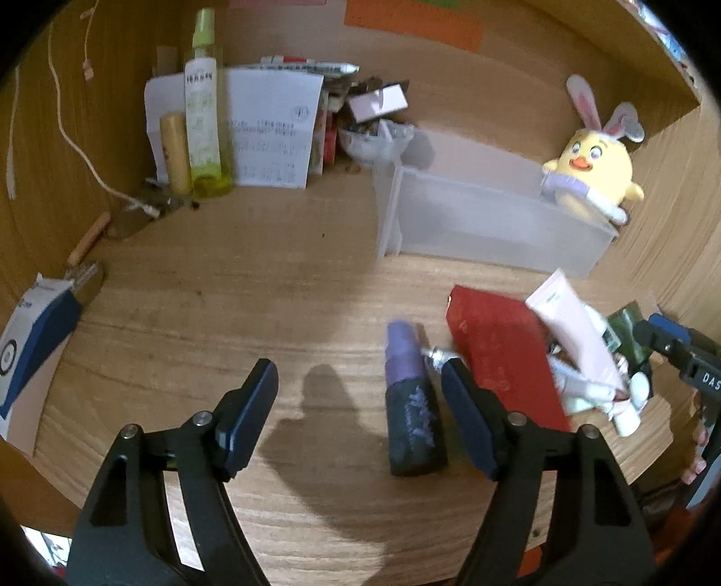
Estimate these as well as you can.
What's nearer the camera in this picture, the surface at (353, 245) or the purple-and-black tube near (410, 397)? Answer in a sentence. Pretty sure it's the purple-and-black tube near (410, 397).
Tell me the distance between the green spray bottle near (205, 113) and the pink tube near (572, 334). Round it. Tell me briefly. Looks like 14 in.
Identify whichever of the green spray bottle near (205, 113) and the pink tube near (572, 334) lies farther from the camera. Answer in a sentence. I'd go with the green spray bottle.
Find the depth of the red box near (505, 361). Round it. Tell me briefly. 5 in, roughly.
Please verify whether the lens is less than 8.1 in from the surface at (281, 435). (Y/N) Y
